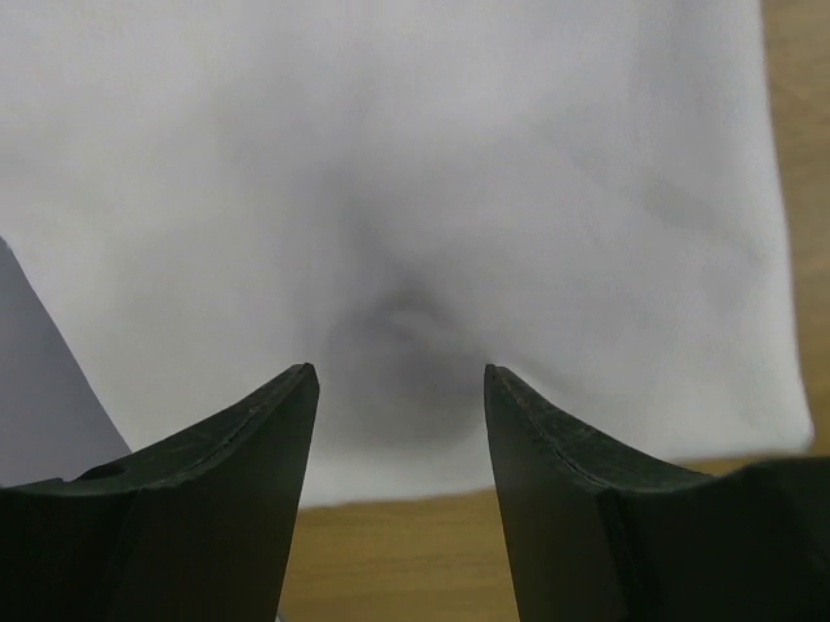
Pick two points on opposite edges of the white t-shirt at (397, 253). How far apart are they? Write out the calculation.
Real span ≈ 26.6 cm
Endpoints: (13, 253), (789, 253)
Span in pixels = 789 - 13 = 776 px
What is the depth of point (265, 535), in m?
0.102
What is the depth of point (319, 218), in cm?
16.9
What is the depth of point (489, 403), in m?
0.142
